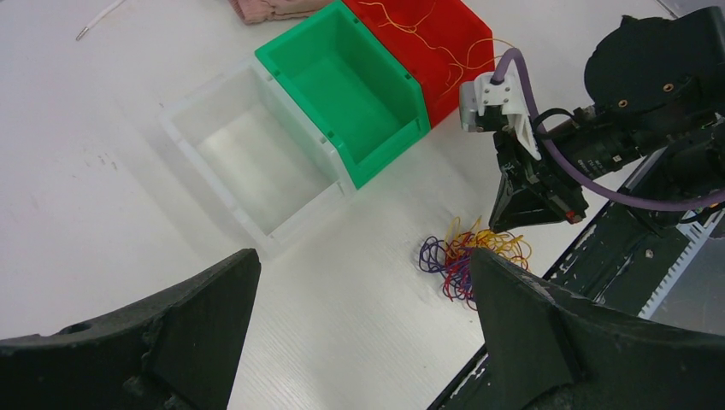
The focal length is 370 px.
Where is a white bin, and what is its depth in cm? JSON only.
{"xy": [257, 149], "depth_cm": 44.7}
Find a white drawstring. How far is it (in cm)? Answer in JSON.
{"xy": [97, 19], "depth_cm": 45.7}
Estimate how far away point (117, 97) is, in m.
0.440
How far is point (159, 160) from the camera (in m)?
0.430
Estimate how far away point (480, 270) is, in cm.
13.4
